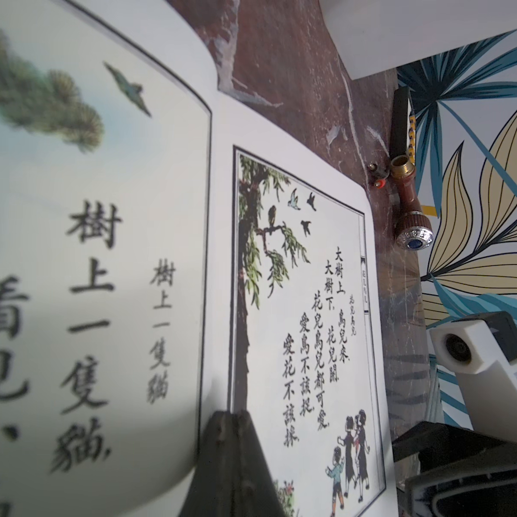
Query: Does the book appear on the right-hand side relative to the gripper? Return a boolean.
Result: false
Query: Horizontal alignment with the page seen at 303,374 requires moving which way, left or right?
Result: right
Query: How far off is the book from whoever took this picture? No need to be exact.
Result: approx. 7 cm
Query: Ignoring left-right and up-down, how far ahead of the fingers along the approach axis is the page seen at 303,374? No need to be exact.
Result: approx. 4 cm
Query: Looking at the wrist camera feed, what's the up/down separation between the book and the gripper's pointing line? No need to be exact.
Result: up by 6 cm
